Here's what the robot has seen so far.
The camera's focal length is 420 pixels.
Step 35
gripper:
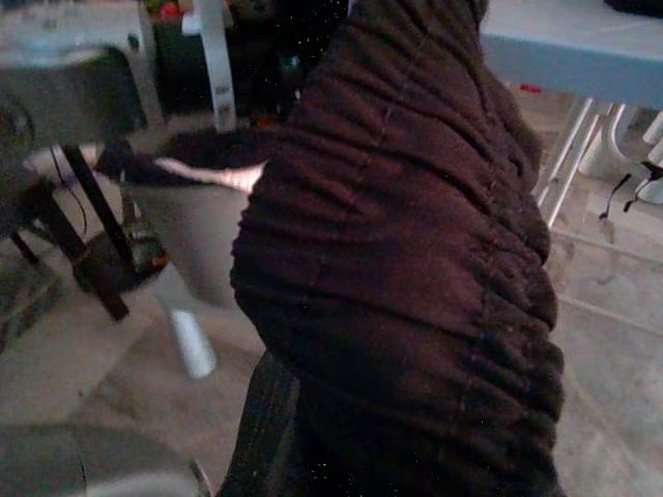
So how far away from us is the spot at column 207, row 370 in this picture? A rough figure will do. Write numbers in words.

nine hundred twenty-nine millimetres

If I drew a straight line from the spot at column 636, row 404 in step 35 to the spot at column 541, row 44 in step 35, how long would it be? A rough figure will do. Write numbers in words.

eight hundred thirty-five millimetres

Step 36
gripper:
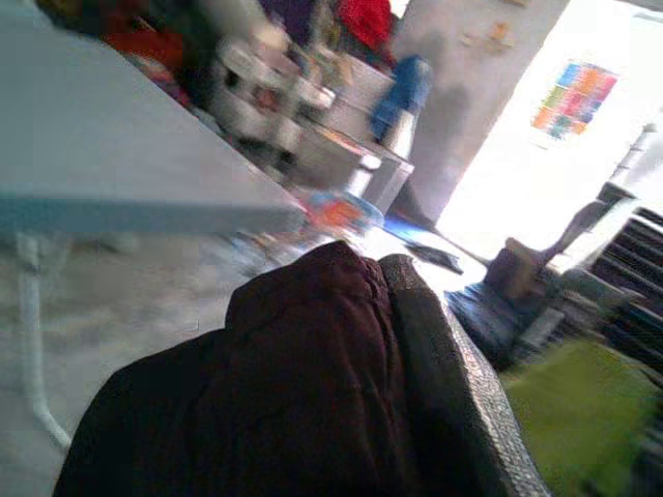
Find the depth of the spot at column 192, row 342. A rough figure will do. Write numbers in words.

eighty-six millimetres

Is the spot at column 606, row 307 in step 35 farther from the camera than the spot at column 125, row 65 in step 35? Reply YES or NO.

YES

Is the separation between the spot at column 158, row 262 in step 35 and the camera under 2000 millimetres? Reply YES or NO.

YES

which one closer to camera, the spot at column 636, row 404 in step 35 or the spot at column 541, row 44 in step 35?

the spot at column 541, row 44 in step 35

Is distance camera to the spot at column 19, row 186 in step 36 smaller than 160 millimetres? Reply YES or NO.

NO

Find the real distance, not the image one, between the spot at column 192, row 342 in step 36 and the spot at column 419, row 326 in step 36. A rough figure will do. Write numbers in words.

forty-six millimetres

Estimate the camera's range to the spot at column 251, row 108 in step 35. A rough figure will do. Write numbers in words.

one hundred ninety-nine millimetres

